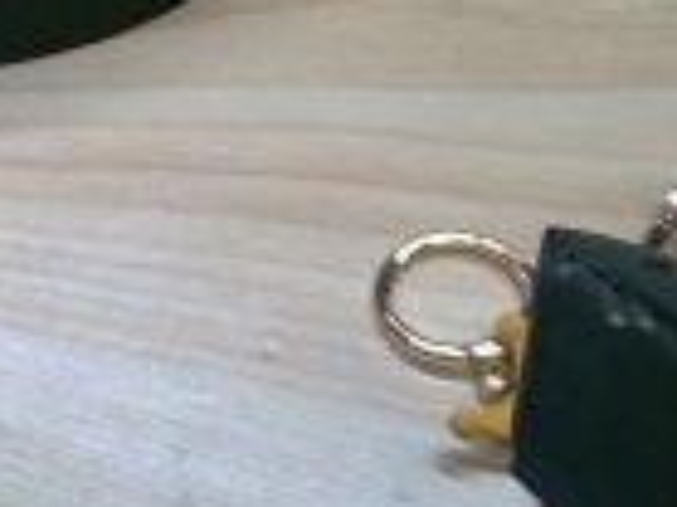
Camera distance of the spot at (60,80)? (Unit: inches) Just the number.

7.5

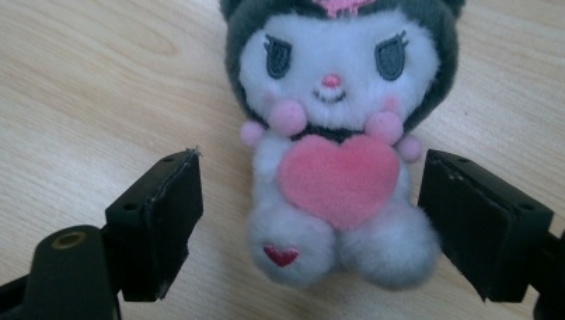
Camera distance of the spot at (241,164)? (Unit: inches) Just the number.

5.0

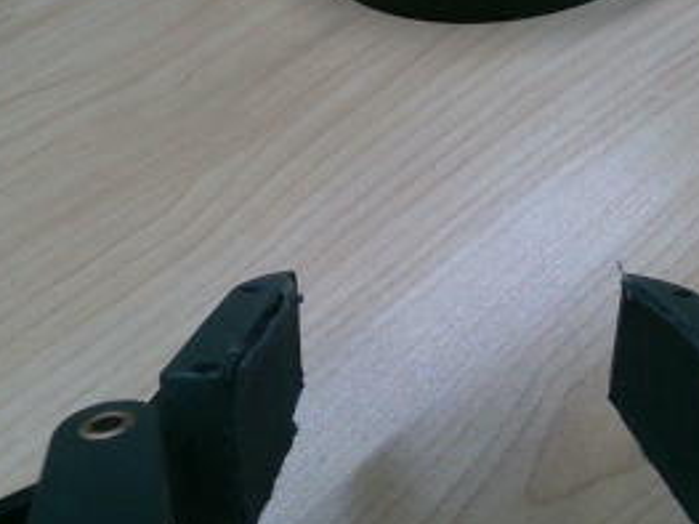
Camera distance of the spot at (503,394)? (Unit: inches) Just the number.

4.9

